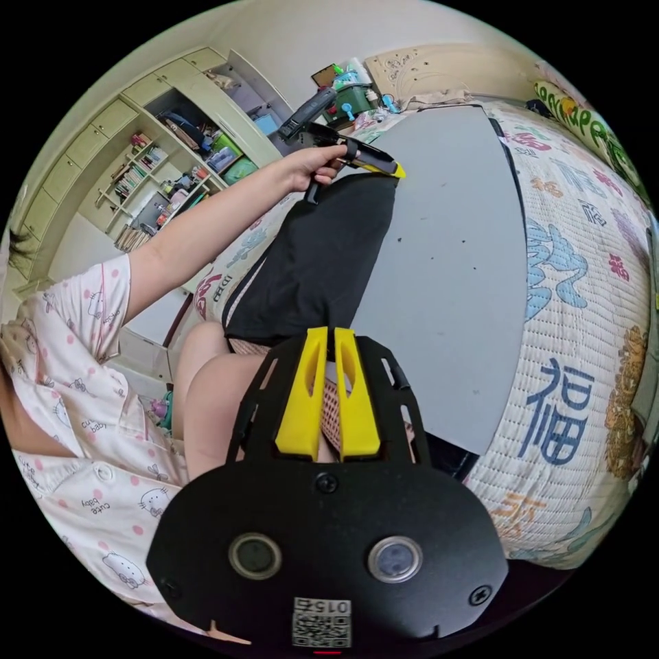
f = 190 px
[INFO] the surface at [163, 406] camera depth: 1.31m
[INFO] additional distance the surface at [380, 175] beyond the surface at [460, 469]: 0.22m
[INFO] deeper object, the surface at [249, 347] vs the surface at [167, 320]: The surface at [167, 320]
